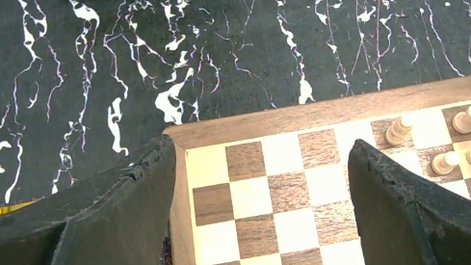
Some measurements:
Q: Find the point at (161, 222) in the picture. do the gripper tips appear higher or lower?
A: Higher.
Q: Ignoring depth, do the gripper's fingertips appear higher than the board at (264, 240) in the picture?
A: Yes.
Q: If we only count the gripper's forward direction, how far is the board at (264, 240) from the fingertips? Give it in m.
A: Roughly 0.038 m.
